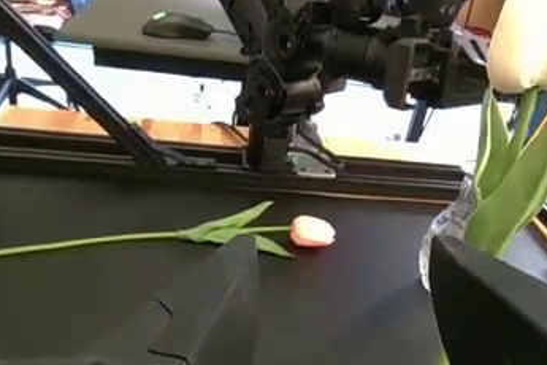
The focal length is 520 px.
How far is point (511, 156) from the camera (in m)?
0.181
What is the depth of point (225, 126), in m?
0.775
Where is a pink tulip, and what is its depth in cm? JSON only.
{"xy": [311, 232], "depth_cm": 53.2}
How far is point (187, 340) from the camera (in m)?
0.064
